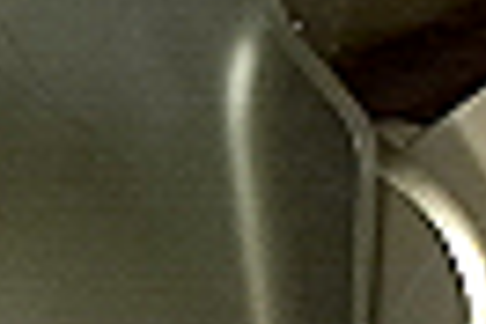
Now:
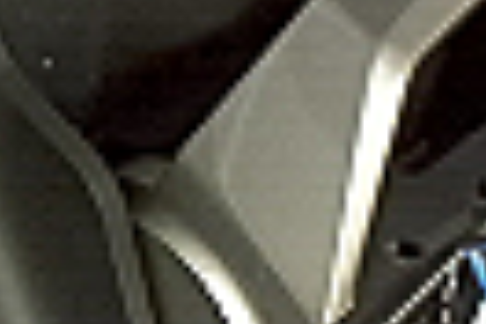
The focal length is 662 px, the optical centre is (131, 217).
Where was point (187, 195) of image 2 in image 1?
[441, 156]
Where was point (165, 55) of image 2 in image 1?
[395, 34]
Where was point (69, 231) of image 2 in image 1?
[321, 176]
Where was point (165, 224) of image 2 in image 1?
[413, 180]
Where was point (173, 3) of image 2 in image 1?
out of view
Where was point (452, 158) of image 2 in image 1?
out of view
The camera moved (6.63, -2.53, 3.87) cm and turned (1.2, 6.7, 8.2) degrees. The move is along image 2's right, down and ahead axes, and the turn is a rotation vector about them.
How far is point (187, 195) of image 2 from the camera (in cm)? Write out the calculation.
Match in image 1: (441, 156)
Lens distortion: small
Corrected for the turn = (441, 156) rotated by (-1.2, -6.7, -8.2) degrees = (341, 136)
Shift in x = 341 - 187 = 154 px
Pixels from centre = 341 - 131 = 210 px
Depth = (focal length * move right - pixels from centre * move ahead) / shift = (662 * 6.63 - 210 * 3.87) / 154 = (4389.06 - 812.7) / 154 = 3576.36 / 154 = 23.2 cm
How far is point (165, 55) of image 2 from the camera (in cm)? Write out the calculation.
Match in image 1: (395, 34)
Lens distortion: small
Corrected for the turn = (395, 34) rotated by (-1.2, -6.7, -8.2) degrees = (282, 26)
Shift in x = 282 - 165 = 117 px
Pixels from centre = 282 - 131 = 151 px
Depth = (focal length * move right - pixels from centre * move ahead) / shift = (662 * 6.63 - 151 * 3.87) / 117 = (4389.06 - 584.37) / 117 = 3804.69 / 117 = 32.5 cm
